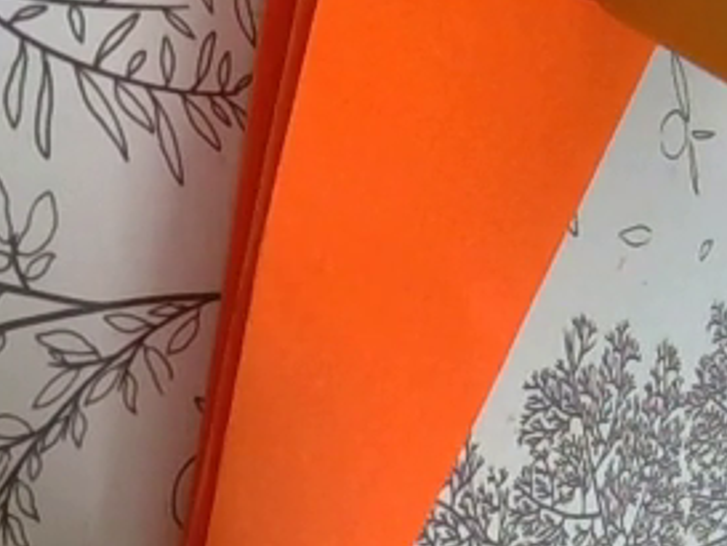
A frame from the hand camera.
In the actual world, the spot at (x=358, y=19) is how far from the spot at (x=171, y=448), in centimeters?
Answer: 4.1 cm
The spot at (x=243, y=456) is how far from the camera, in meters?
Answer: 0.092 m
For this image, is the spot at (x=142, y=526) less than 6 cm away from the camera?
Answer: no
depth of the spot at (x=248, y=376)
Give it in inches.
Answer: 3.6 in
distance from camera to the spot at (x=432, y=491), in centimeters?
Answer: 11.4 cm
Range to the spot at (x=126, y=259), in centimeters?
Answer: 8.5 cm
